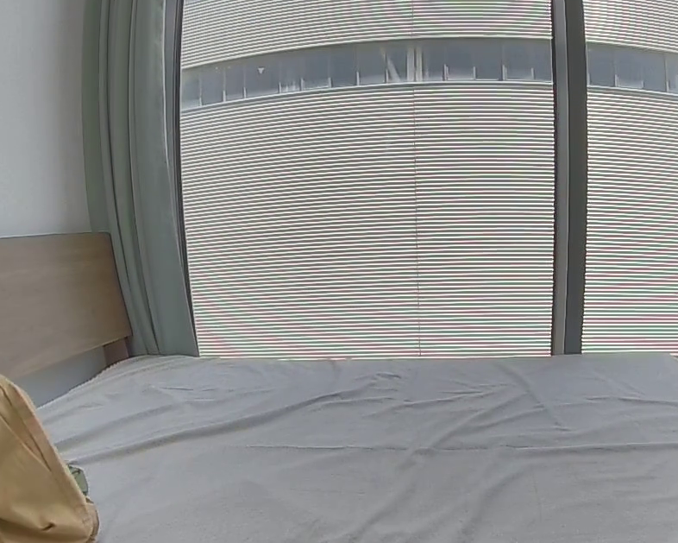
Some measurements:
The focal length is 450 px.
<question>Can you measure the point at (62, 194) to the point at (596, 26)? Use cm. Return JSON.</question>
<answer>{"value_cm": 193.1}</answer>
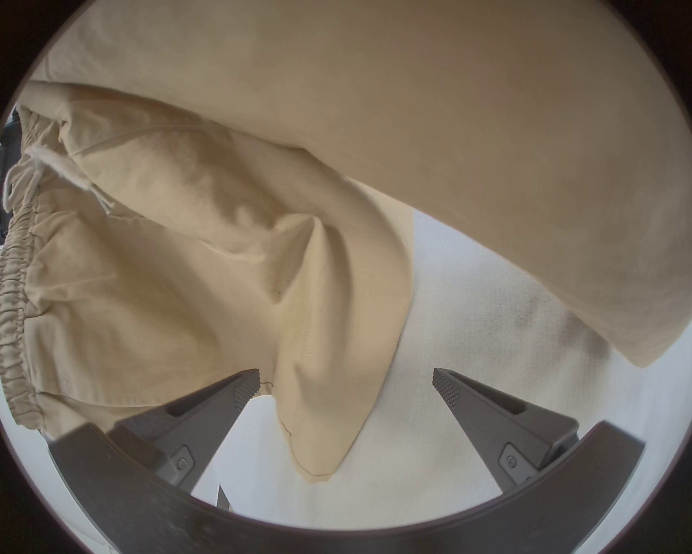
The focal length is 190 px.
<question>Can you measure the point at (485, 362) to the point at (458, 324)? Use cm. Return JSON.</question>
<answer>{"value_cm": 2.8}</answer>
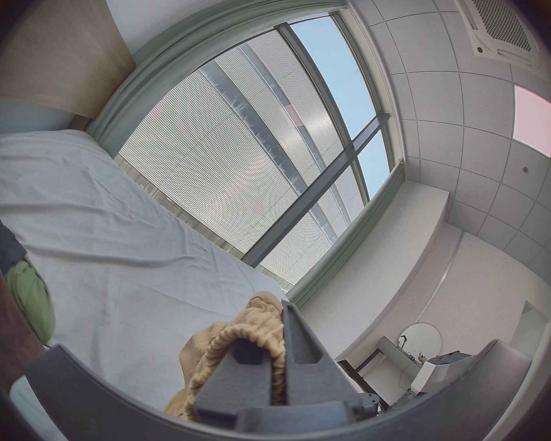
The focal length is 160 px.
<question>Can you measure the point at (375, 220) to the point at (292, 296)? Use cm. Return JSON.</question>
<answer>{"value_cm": 159.5}</answer>
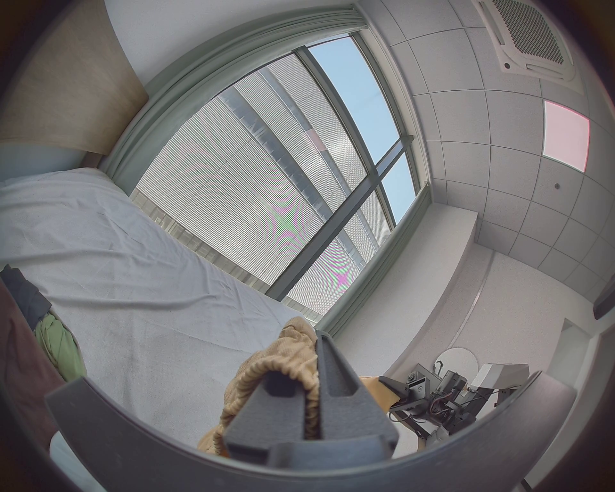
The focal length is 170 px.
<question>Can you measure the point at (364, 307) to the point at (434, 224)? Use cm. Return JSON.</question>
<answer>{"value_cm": 167.7}</answer>
